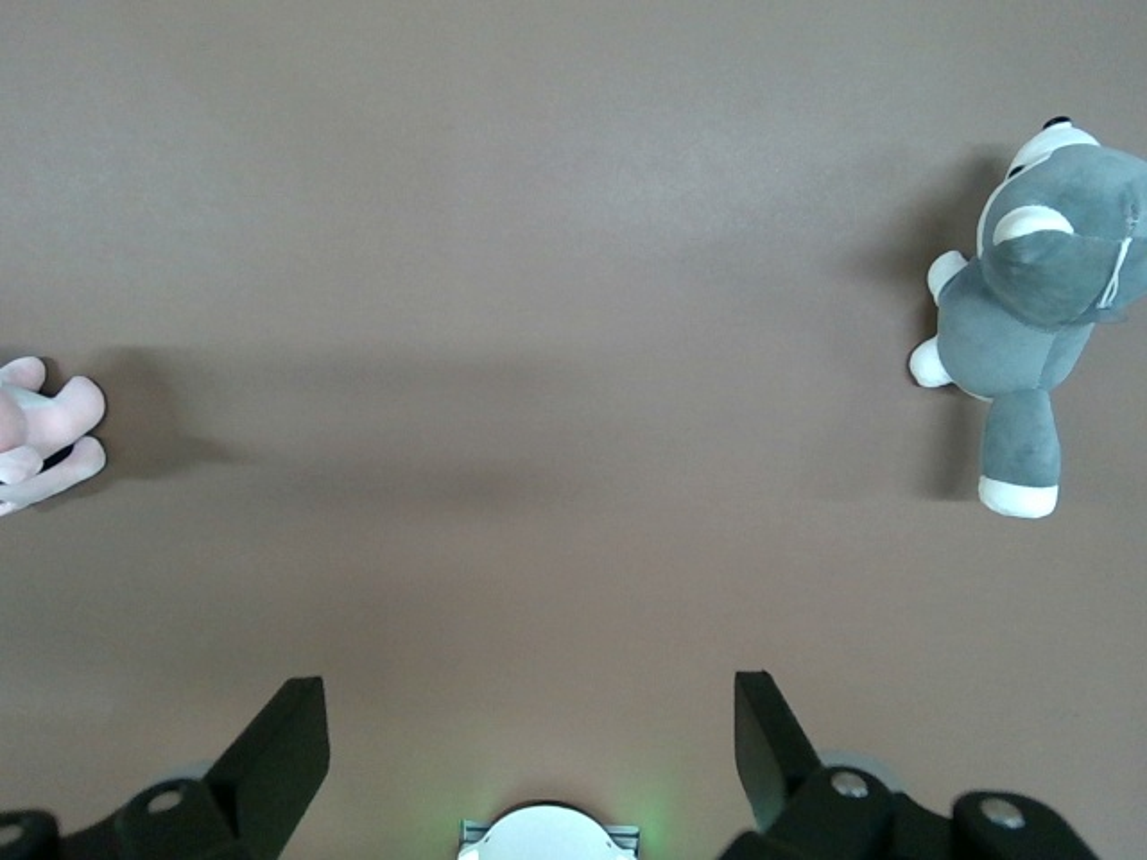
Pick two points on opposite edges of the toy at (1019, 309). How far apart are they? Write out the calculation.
Real size ≈ 12.1 cm
Edge pixels: (929, 271), (1087, 338)
Apparent size = sqrt((1087 - 929)^2 + (338 - 271)^2) = 172 px
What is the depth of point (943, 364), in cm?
54.7
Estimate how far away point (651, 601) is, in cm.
64.3
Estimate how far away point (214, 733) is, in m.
0.690
